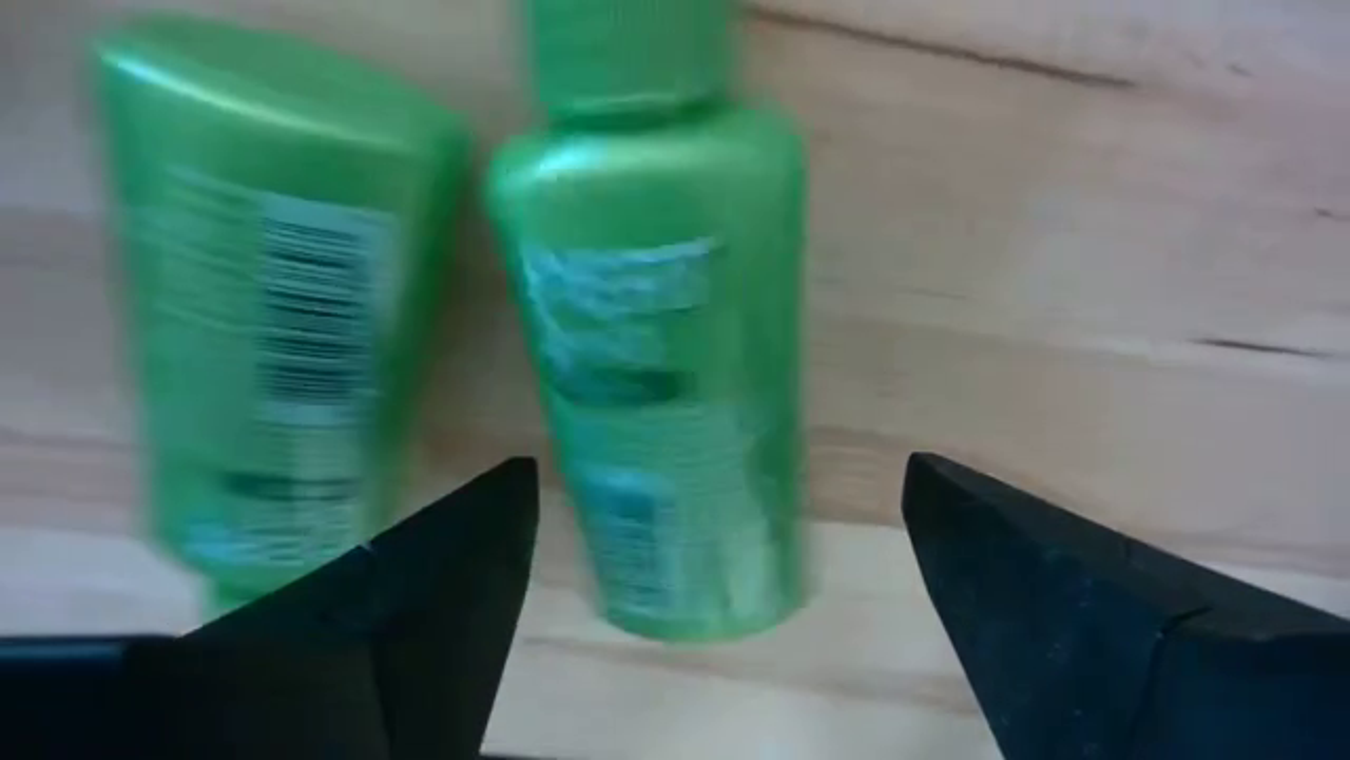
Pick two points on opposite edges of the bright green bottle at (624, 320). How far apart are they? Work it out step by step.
True size ≈ 3.7 cm
Edges: (528, 320), (798, 320)
Apparent size = 798 − 528 = 270 px
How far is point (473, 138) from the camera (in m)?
0.093
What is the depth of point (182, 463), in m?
0.094
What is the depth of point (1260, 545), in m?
0.140
